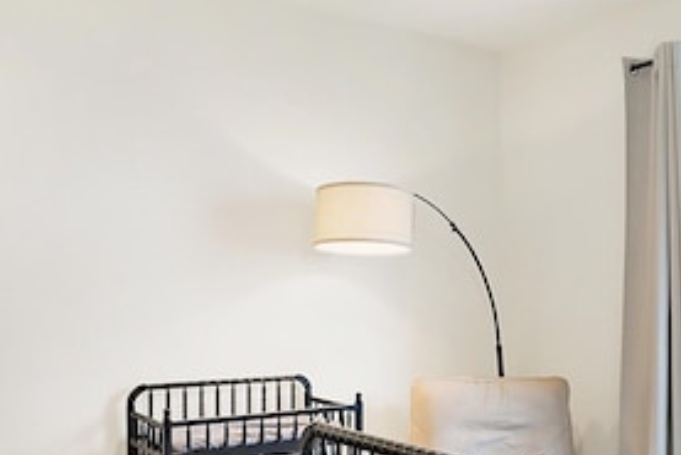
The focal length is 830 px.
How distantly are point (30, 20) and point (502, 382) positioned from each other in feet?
7.78

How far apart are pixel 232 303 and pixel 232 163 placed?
591 millimetres

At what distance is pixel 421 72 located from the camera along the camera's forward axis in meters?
4.17

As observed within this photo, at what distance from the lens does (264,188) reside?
3654 millimetres

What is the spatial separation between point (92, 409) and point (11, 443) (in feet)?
0.97

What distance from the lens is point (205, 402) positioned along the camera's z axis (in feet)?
11.3

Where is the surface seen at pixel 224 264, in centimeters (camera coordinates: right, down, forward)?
(-47, 16, 353)

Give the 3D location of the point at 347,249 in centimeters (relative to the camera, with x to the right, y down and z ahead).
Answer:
(4, 10, 357)

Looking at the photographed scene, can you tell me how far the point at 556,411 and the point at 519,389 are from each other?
0.20m

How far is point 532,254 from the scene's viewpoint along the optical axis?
13.7ft

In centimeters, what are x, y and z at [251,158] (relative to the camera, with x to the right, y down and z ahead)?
(-37, -28, 364)

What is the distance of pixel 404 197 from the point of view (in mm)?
3474

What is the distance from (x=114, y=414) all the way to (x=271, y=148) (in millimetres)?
1285

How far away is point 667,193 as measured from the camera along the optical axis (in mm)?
3292

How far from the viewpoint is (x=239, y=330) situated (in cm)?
353

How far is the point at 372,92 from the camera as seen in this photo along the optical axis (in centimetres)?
400

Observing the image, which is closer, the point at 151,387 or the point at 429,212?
the point at 151,387

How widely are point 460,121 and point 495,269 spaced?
0.78m

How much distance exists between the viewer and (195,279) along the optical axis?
345 cm

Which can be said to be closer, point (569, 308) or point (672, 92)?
point (672, 92)

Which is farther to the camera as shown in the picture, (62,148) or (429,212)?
(429,212)
